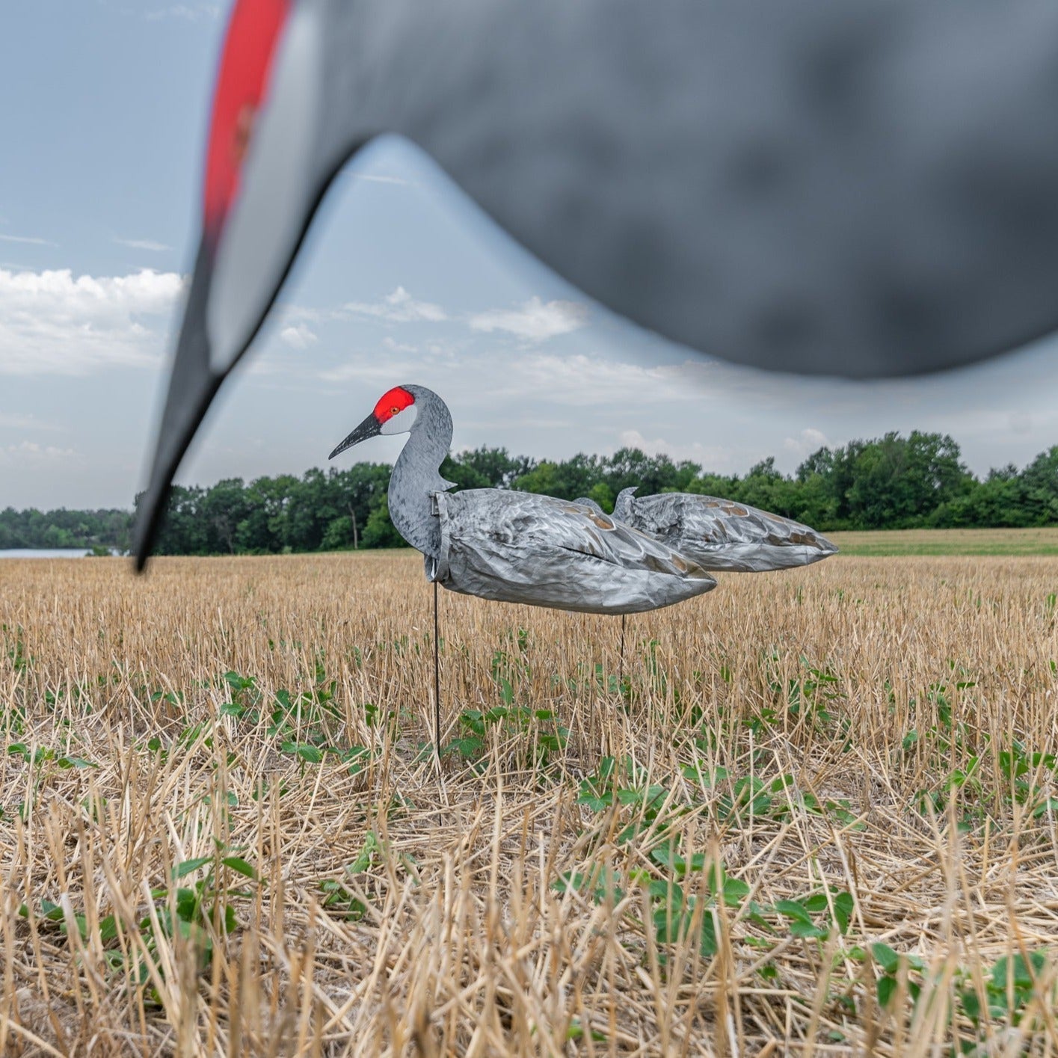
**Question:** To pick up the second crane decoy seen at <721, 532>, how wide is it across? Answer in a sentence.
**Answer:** The physical width of the second crane decoy seen at <721, 532> comes out to 23 cm.

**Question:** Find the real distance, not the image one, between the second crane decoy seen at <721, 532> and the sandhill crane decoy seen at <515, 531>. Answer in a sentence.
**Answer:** The distance of the second crane decoy seen at <721, 532> from the sandhill crane decoy seen at <515, 531> is about 121 cm.

